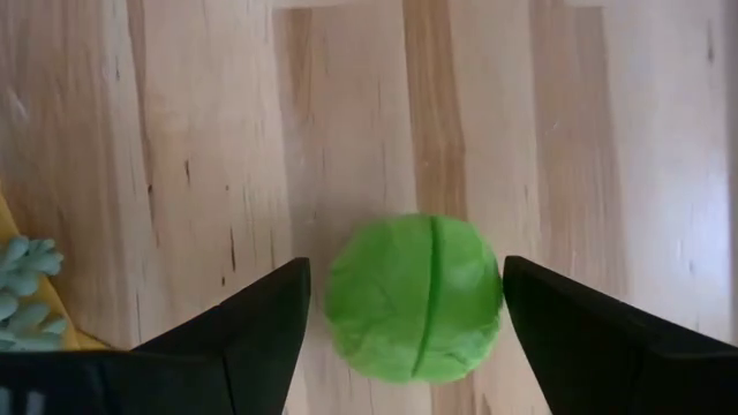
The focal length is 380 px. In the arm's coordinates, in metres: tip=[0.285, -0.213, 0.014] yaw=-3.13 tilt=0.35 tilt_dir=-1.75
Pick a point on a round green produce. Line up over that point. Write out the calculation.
Round green produce: pixel (413, 300)
Where the gripper would land: (411, 271)
Offset right in the picture ≈ -0.002 m
Offset up in the picture ≈ -0.004 m
Picture right, in the arm's axes = (cos(yaw), sin(yaw)) = (cos(-3.13), sin(-3.13)) = (-1.000, -0.012)
Picture up, in the arm's axes = (-sin(yaw), cos(yaw)) = (0.012, -1.000)
Move = offset right · picture right + offset up · picture up = -0.002 · (-1.000, -0.012) + (-0.004) · (0.012, -1.000) = (0.002, 0.004) m
Goal = tip + move = (0.285, -0.213) + (0.002, 0.004) = (0.287, -0.209) m
Distance to move = √(0.002² + 0.004²) = 0.004 m
Already lined up (within 0.02 m)? 0.004 < 0.02, so yes
